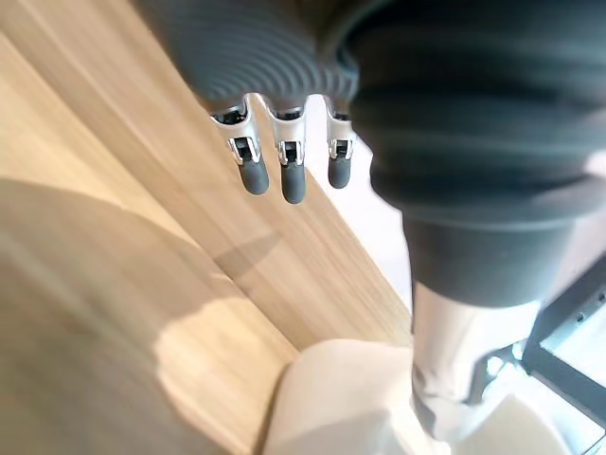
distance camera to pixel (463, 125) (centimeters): 4.6
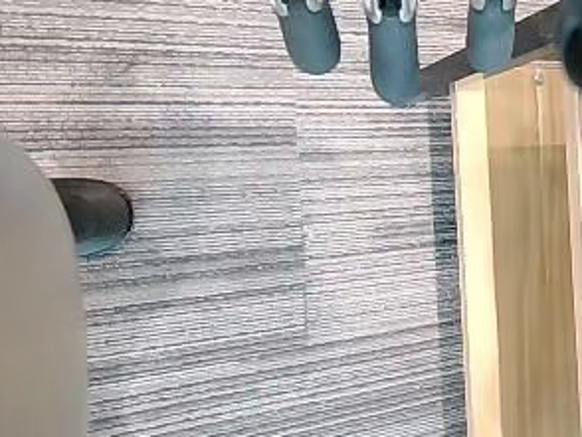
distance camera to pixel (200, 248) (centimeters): 56.6
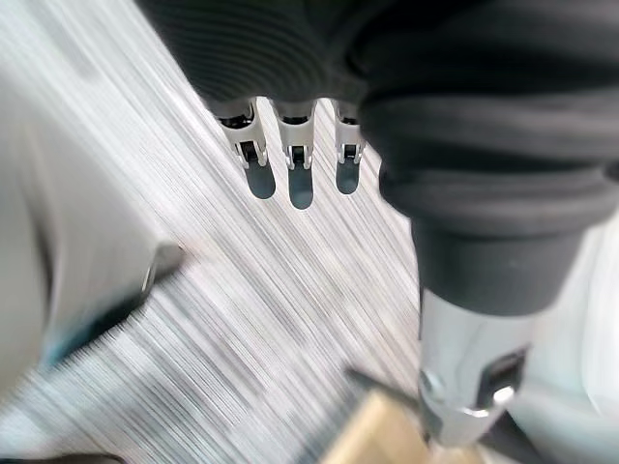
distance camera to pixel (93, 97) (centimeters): 48.1
